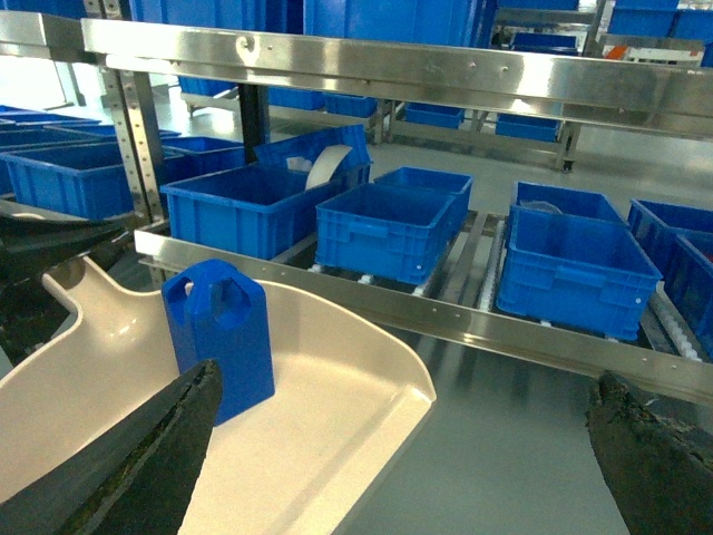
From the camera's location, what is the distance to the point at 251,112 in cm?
180.0

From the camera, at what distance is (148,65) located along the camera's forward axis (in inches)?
40.10

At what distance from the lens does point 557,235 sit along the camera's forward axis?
4.539ft

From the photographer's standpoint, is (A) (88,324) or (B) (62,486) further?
(A) (88,324)

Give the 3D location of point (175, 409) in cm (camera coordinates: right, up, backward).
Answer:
(-3.3, -2.4, -7.9)

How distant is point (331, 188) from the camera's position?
4.892ft

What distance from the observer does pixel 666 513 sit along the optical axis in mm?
76

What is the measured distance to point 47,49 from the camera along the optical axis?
1.096 metres

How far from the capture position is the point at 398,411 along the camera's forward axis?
0.931ft

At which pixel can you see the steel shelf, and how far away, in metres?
(446, 318), 1.073 metres

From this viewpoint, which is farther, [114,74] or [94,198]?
[94,198]

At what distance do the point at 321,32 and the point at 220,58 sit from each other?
0.234m

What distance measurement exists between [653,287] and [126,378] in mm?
1032

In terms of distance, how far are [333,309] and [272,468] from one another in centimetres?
11.1

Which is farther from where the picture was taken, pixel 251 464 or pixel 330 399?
pixel 330 399

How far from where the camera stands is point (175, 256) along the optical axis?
128.3 cm

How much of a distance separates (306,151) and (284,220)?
47.7 centimetres

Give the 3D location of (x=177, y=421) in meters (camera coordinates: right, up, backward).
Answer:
(-0.033, -0.026, -0.078)
